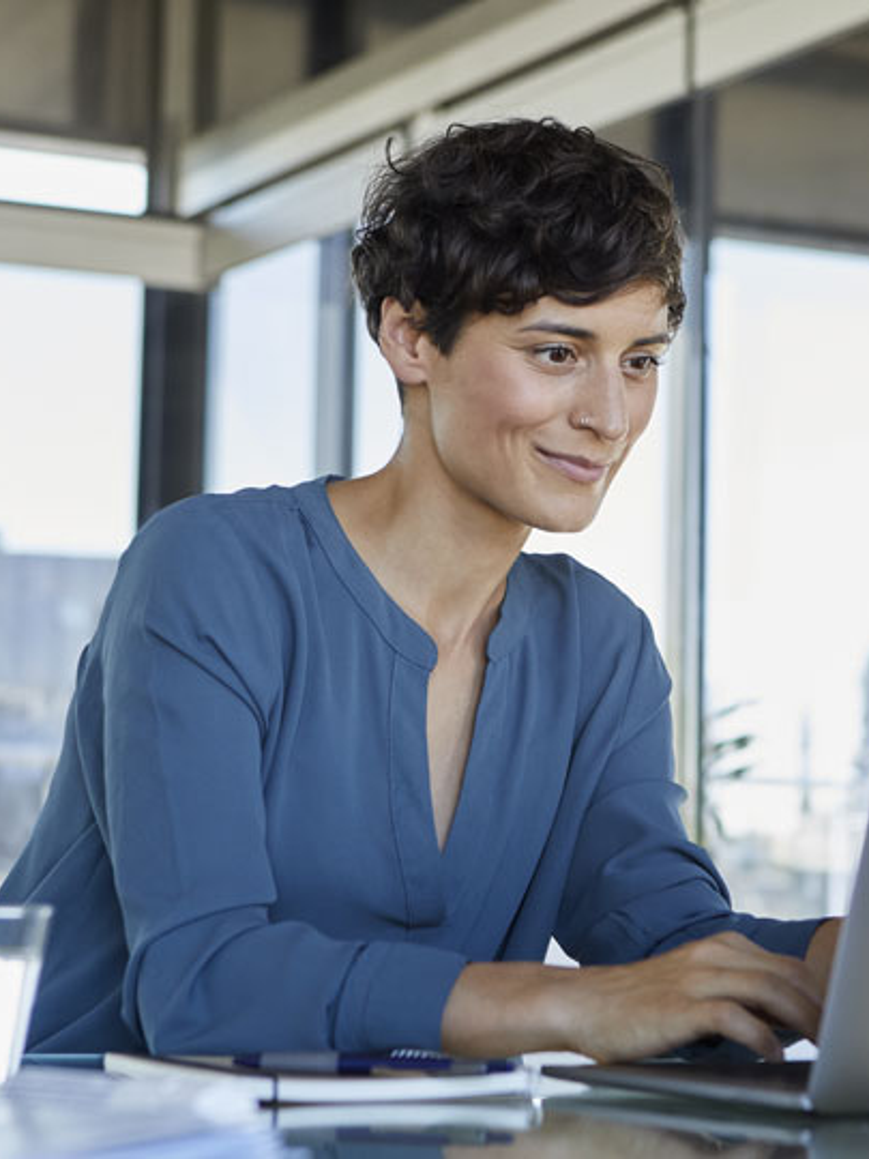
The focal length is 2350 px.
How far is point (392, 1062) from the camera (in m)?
0.986
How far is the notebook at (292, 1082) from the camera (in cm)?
93.7
